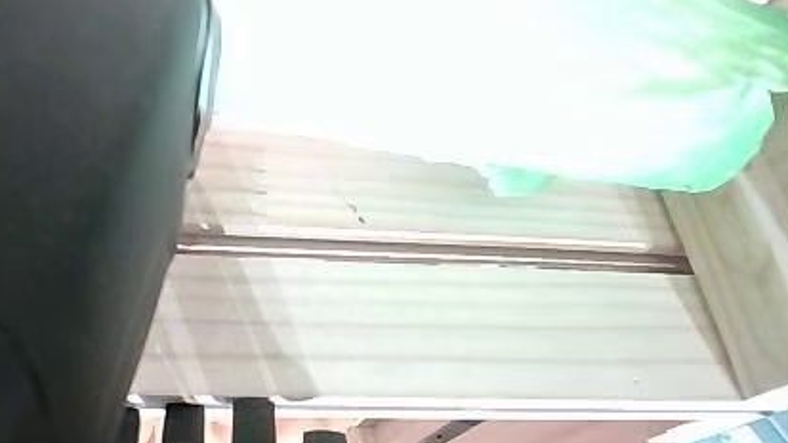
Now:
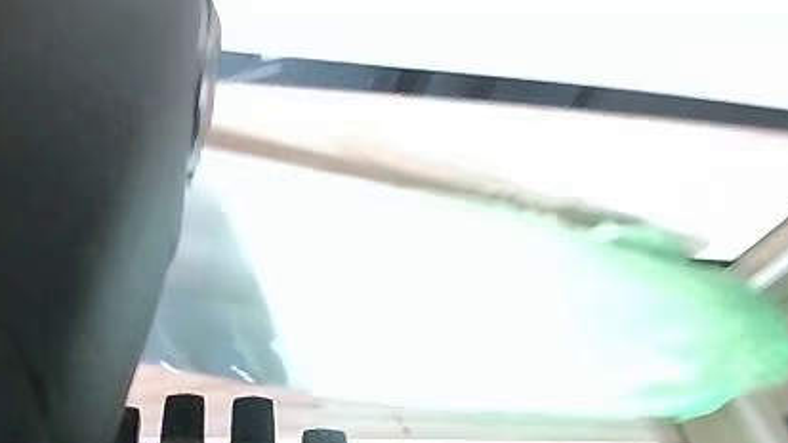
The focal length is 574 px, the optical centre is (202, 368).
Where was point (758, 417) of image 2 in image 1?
[761, 201]
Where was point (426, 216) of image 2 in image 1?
out of view
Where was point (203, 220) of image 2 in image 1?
out of view
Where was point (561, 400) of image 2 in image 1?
[532, 138]
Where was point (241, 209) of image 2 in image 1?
out of view
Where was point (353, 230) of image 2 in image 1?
out of view
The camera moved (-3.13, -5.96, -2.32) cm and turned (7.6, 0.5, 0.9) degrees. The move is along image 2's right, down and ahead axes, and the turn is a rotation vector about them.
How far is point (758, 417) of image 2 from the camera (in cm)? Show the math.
Match in image 1: (761, 201)
Lens distortion: small
Corrected for the turn = (761, 201) rotated by (-7.6, -0.5, -0.9) degrees = (733, 274)
Parallax in y = 274 - 417 = -143 px
Pixels from centre = 274 - 368 = -94 px
Depth = (focal length * move down - pixels from centre * move ahead) / parallax = (574 * (-5.96) - (-94) * (-2.32)) / (-143) = (-3421.04 - 218.08) / (-143) = -3639.12 / (-143) = 25.4 cm
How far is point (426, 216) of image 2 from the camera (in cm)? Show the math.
Match in image 1: out of view, so can't triangulate
Depth by eye: about 18.5 cm
